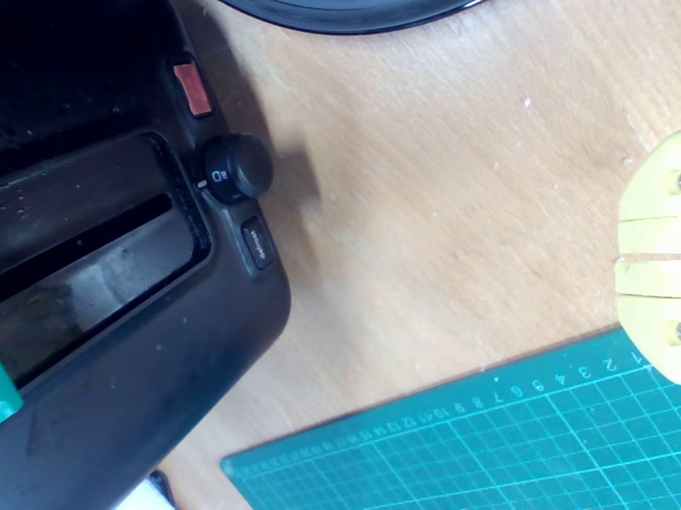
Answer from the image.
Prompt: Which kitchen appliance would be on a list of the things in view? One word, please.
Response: Toaster

Prompt: How far from the camera would you say the surface at column 560, row 83 is, in cm?
Response: 20.9 centimeters

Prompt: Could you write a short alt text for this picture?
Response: A black toaster and a green cutting mat sit on a light wooden table, seen from above.

Prompt: What depth would a depth sensor at the camera report for the surface at column 433, row 226, in cm?
Response: 25.3 centimeters

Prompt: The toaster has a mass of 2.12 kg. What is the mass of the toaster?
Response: The toaster has a mass of 2.12 kg.

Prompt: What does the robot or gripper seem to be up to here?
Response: It may be getting ready to do something with the toaster, but the photo doesn't make the task clear.

Prompt: From the camera's point of view, is the surface at column 152, row 401 or the surface at column 195, row 105 farther away?
Response: the surface at column 195, row 105

Prompt: Estimate depth: the toaster @ column 122, row 397. (Unit: cm)
Response: 17.1 centimeters

